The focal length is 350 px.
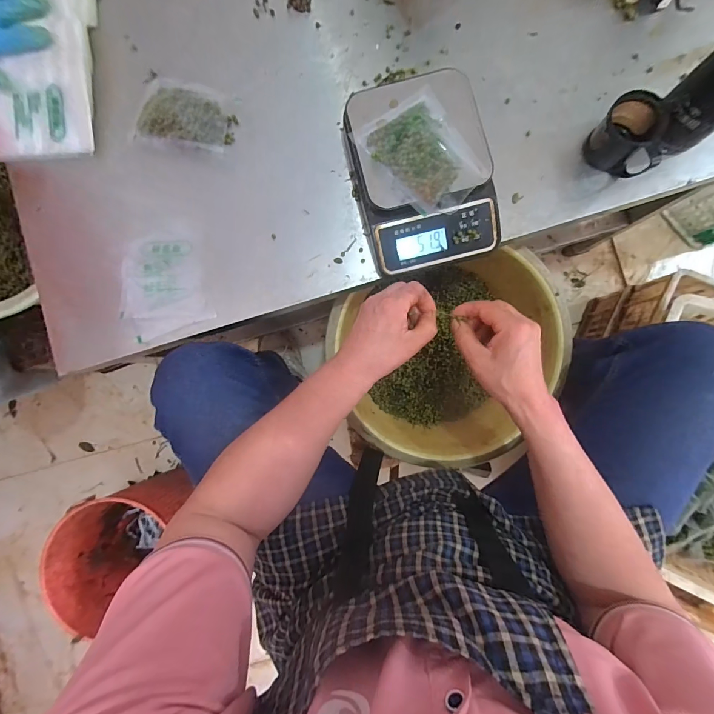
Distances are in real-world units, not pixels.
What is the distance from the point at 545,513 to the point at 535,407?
4.55 inches

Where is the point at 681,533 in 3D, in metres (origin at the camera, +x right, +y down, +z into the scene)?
(0.559, 0.303, 0.595)

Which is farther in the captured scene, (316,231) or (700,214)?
(700,214)

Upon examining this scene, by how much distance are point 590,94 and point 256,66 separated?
1.443 ft

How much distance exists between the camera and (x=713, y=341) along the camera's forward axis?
0.38 metres

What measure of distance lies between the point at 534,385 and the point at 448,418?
32.4cm

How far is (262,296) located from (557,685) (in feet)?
1.39

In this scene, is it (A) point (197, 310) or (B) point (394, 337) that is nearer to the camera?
(B) point (394, 337)

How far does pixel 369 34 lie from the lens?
46.4 centimetres

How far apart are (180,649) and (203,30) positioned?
684mm

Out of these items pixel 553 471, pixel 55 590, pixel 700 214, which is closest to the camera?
pixel 553 471

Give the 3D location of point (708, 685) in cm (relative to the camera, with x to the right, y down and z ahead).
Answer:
(21.2, 19.8, 20.8)

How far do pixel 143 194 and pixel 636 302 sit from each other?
90.9 cm

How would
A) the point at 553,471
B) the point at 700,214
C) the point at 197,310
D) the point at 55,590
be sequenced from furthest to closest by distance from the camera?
the point at 700,214, the point at 55,590, the point at 197,310, the point at 553,471

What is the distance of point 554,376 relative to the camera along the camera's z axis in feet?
1.79

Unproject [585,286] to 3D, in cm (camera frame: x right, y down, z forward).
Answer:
(59.0, -18.1, 89.2)

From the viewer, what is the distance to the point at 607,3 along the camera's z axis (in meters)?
0.45

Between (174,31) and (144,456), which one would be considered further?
(144,456)

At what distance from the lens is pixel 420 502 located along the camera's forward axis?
17.41 inches

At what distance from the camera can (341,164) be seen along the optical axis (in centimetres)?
45.4

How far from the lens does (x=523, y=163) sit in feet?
1.46

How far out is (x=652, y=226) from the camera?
2.903 feet

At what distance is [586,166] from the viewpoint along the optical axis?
0.43 metres
